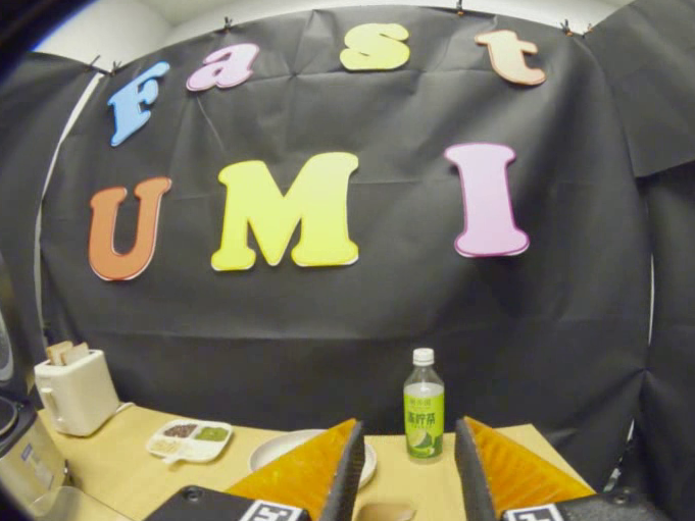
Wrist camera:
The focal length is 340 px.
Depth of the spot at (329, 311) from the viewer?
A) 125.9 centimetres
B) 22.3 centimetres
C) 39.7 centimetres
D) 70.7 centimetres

D) 70.7 centimetres

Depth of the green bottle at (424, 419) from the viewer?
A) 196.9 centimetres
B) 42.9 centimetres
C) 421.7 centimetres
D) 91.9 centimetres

B) 42.9 centimetres

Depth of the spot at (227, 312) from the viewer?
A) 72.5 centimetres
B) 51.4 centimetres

A) 72.5 centimetres

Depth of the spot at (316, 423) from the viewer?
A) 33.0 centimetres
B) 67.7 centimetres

B) 67.7 centimetres

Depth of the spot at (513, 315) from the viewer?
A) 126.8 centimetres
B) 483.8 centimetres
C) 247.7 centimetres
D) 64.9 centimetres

D) 64.9 centimetres

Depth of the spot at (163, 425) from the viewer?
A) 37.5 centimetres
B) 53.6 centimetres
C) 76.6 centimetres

B) 53.6 centimetres

